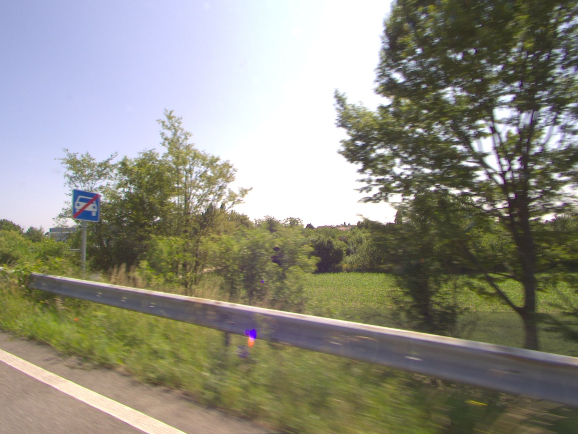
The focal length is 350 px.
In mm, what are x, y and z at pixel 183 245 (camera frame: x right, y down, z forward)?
(-3416, 870, 11312)

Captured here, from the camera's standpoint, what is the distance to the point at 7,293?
6242mm

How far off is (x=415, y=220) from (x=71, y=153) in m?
14.3

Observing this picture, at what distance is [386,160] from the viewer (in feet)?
28.4

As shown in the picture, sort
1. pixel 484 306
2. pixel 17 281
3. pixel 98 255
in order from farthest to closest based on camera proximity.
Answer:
1. pixel 484 306
2. pixel 98 255
3. pixel 17 281

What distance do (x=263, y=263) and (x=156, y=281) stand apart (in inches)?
119

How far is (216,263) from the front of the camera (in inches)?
386

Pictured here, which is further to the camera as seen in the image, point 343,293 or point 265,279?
point 343,293

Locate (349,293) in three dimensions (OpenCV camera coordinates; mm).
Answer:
(5976, 7323, 35230)

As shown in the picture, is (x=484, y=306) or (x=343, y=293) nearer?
(x=484, y=306)

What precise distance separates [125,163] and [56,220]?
478 cm

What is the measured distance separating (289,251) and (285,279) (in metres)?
0.73

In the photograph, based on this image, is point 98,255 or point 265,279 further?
point 98,255

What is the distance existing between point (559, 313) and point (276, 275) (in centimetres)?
2646

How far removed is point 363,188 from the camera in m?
9.34

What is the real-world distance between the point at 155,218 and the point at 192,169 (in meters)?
2.59

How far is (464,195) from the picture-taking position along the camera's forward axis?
9567mm

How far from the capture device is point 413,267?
7.12 metres

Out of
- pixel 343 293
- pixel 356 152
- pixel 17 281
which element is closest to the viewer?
pixel 17 281

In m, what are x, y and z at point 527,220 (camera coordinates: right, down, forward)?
(4.61, 0.07, 7.06)

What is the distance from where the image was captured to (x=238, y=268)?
9223 mm

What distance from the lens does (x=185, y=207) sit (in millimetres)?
12346

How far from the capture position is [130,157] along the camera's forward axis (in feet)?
43.3
